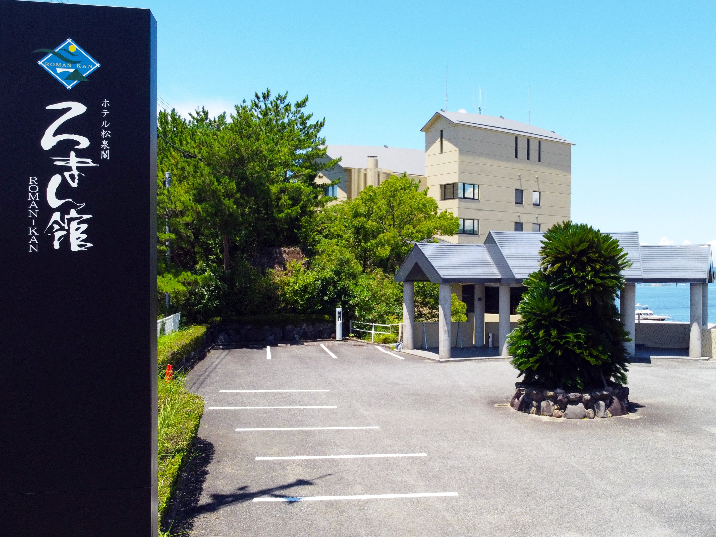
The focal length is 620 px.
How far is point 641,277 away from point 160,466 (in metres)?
19.0

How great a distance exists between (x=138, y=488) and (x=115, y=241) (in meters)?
2.12

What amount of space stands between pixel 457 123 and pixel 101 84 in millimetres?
37921

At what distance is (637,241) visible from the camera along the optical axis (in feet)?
75.6

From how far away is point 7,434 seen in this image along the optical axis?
5.20 m

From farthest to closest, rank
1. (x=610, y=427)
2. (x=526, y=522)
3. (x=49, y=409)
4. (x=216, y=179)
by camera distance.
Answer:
(x=216, y=179)
(x=610, y=427)
(x=526, y=522)
(x=49, y=409)

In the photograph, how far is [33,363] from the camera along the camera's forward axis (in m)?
5.21

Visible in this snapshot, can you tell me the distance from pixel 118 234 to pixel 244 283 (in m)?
24.1

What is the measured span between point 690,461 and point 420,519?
5.32m

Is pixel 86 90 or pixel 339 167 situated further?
pixel 339 167

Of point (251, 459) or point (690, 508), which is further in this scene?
point (251, 459)

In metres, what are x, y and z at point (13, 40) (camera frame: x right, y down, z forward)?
(-2.89, -1.92, 5.27)

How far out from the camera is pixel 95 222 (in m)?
5.32

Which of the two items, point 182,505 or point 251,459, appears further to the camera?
point 251,459

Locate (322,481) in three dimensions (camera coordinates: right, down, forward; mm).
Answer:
(-518, 3133, 9120)

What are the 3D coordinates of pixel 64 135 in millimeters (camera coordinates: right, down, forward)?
(-2492, -1132, 5317)

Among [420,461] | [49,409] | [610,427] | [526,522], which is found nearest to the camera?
[49,409]

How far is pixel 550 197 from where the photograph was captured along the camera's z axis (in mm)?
46395

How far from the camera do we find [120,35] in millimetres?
5363

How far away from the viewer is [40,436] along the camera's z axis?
17.2ft

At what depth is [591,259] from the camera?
1375cm

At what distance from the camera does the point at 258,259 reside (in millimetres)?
34352

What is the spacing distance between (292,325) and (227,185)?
720 centimetres
